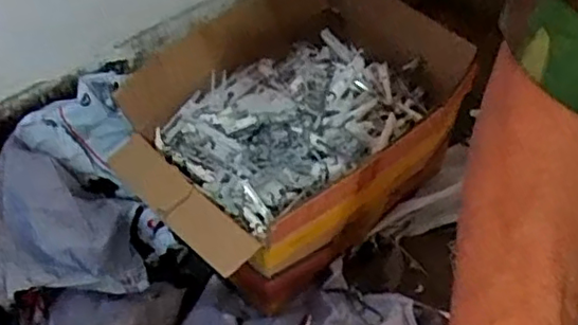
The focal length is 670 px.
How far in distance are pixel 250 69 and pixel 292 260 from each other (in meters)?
0.326

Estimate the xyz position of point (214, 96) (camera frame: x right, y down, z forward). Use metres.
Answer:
(-0.113, -0.099, 1.029)

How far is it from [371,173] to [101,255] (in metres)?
0.391

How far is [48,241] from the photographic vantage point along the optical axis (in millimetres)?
904

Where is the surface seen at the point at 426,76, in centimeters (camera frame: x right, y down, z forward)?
(22.3, -13.8, 108.0)

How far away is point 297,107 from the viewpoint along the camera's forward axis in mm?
1007

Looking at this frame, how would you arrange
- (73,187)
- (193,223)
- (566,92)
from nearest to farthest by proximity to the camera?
1. (566,92)
2. (193,223)
3. (73,187)

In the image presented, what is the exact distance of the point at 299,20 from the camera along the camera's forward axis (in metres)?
1.190

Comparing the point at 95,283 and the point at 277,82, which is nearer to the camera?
the point at 95,283

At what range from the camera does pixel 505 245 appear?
310 mm

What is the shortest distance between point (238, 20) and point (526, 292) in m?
0.870

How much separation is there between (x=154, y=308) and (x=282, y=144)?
0.967ft

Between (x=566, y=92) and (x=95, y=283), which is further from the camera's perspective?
(x=95, y=283)

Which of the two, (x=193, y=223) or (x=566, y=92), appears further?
(x=193, y=223)

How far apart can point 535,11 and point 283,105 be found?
695 mm

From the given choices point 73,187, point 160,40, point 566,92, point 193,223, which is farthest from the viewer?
point 160,40

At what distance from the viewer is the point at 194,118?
1.006 metres

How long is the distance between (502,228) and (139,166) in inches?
26.95

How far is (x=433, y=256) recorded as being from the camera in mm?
1078

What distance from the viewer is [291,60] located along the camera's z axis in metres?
1.087

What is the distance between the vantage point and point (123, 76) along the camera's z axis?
1.009 meters

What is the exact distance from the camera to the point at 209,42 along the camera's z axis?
1.074 metres

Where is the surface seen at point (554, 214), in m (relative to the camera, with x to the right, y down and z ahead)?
(0.125, 0.024, 0.307)
